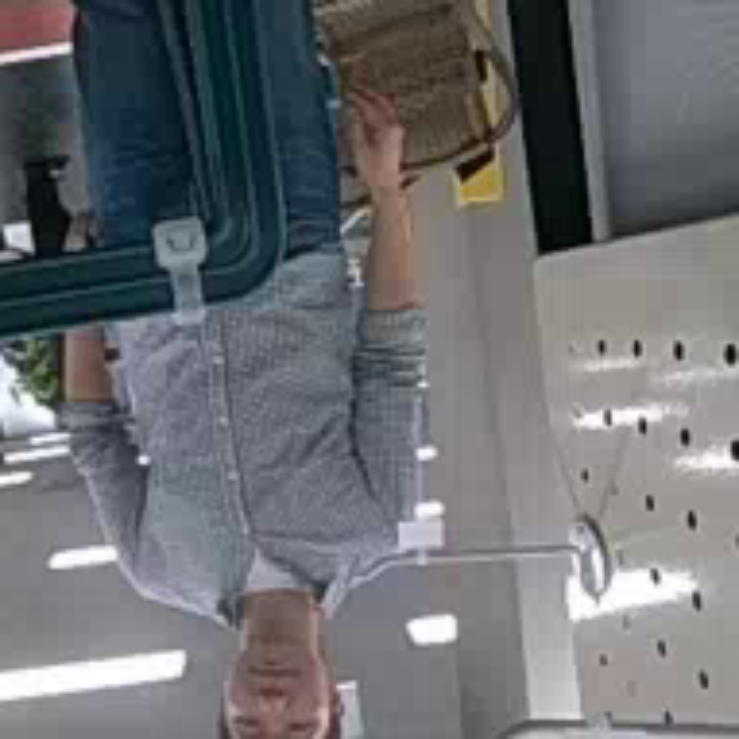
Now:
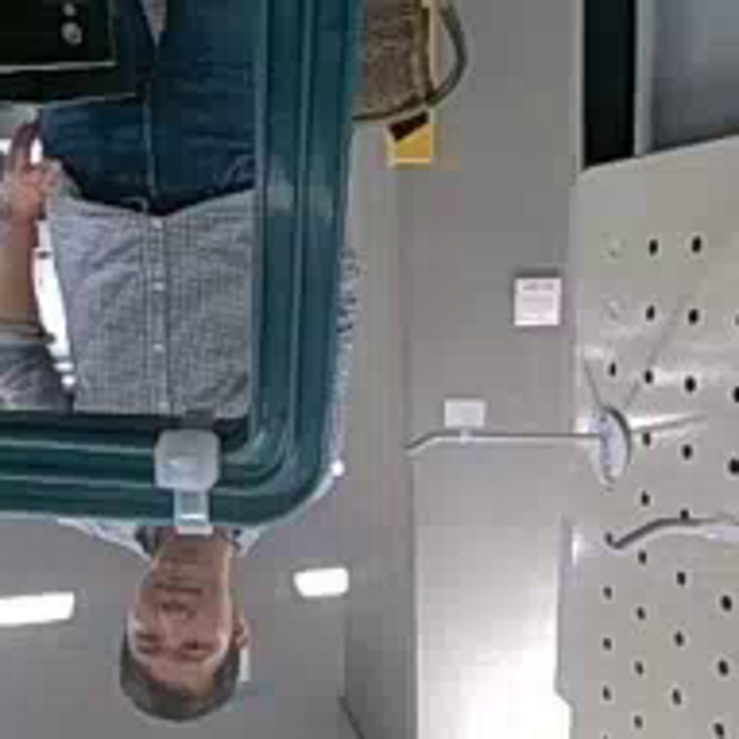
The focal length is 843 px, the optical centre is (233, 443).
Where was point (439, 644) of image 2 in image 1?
[553, 699]
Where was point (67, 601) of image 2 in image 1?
[177, 659]
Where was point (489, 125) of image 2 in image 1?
hidden
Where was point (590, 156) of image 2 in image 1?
[542, 242]
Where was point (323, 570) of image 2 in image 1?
[432, 617]
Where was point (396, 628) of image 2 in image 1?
[507, 683]
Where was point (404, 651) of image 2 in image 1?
[517, 708]
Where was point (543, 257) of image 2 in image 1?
hidden
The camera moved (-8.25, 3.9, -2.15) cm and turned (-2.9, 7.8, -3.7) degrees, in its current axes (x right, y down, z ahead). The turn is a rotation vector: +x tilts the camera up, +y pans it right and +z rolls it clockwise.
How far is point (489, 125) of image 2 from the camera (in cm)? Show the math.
Same point in image 1: hidden, so can't triangulate
Estimated depth: about 208.9 cm
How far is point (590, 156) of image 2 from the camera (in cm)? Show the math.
Same point in image 1: (542, 242)
Lens distortion: small
Corrected for the turn = (542, 242) rotated by (2.9, -7.8, 3.7) degrees = (433, 222)
Disparity in x = 433 - 590 = -157 px
Pixels from centre = 433 - 233 = 200 px
Depth = (focal length * move right - pixels from centre * move ahead) / disparity = (843 * (-8.25) - 200 * (-2.15)) / (-157) = (-6954.75 - (-430)) / (-157) = -6524.75 / (-157) = 41.6 cm
